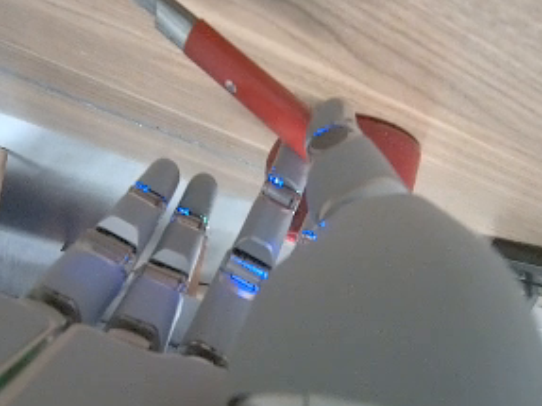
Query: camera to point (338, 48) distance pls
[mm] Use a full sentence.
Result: Looking through the camera, point (338, 48) is about 220 millimetres away.
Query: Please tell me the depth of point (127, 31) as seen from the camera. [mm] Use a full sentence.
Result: Point (127, 31) appears at a camera distance of 273 millimetres.
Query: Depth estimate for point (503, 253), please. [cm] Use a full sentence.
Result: The depth of point (503, 253) is 46.7 centimetres.
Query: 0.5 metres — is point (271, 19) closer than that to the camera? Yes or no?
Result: yes
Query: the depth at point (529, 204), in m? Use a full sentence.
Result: Looking through the camera, point (529, 204) is about 0.344 metres away.
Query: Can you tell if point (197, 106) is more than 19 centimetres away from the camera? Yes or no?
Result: yes
